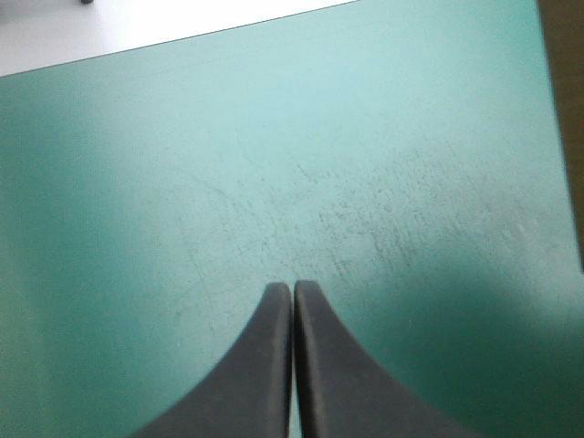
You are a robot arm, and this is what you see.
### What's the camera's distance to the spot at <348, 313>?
approximately 18.3in

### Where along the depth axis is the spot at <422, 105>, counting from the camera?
approximately 24.7in

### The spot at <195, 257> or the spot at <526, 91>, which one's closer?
the spot at <195, 257>

